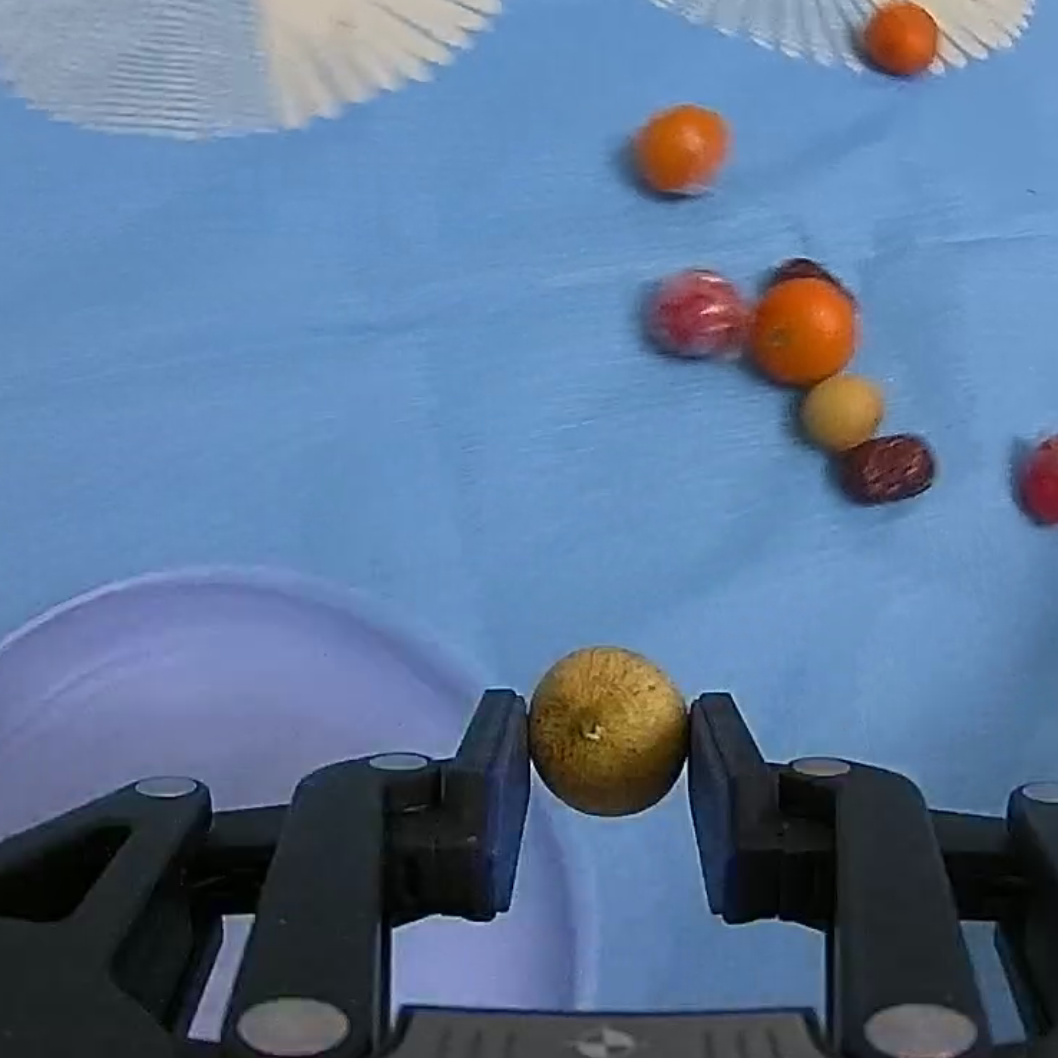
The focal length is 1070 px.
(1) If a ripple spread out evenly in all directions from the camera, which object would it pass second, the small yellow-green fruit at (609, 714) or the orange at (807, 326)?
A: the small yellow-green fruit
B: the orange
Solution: B
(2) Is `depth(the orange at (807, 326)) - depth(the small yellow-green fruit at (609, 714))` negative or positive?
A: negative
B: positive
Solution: B
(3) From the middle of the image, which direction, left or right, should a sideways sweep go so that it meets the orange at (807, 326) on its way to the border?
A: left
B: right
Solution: B
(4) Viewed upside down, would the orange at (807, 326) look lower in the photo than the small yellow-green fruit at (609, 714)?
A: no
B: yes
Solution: B
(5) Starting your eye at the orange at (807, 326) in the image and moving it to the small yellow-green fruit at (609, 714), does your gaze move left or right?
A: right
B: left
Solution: B
